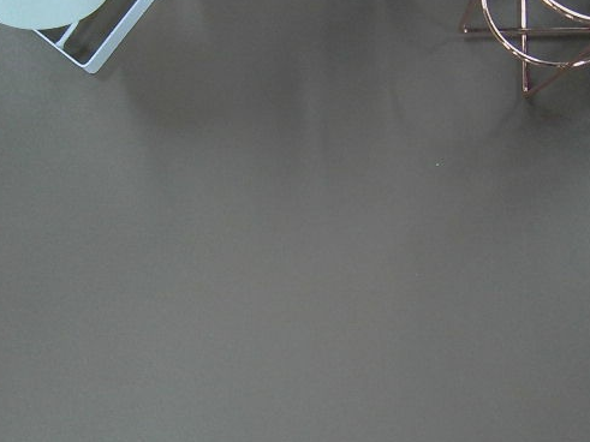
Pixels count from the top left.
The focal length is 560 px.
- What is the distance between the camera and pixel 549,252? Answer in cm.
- ~35.9 cm
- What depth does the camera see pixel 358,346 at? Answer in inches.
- ~14.3 in
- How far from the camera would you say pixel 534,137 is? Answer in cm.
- ~36.5 cm
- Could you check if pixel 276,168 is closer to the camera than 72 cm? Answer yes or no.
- yes
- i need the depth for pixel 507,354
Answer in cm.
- ~35.6 cm
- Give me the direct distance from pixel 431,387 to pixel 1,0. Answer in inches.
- ~13.0 in
